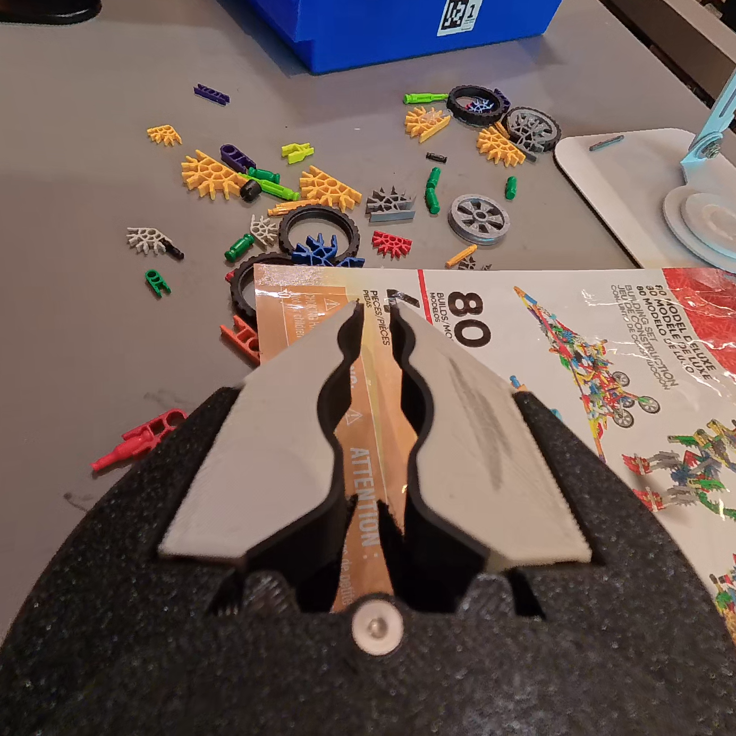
> camera distance: pixel <376, 355> less than pixel <387, 26>?
Yes
> Is it pixel <468, 493> or pixel <623, 36> that's farther from the camera? Reply in plain English.
Of pixel <468, 493> and pixel <623, 36>, the one farther from the camera is pixel <623, 36>.
> What depth does the camera see pixel <402, 202> at? A rough figure will do. Reply in plain English.
In this image, the depth of pixel <402, 202> is roughly 26cm.
> how far away is pixel <344, 243> from the camera in this shot
A rough figure will do. Reply in plain English.
Relative to the camera, pixel <344, 243> sits at a depth of 24cm.
> Tell me the distance between the camera and pixel <421, 145>. A rough figure will do. Reply in plain English.
The range from the camera to pixel <421, 145> is 30cm.
> For the log: distance between pixel <402, 202> and pixel <344, 243>? A rough figure will do. Reply in plain English.
In the real scene, pixel <402, 202> and pixel <344, 243> are separated by 5cm, point to point.
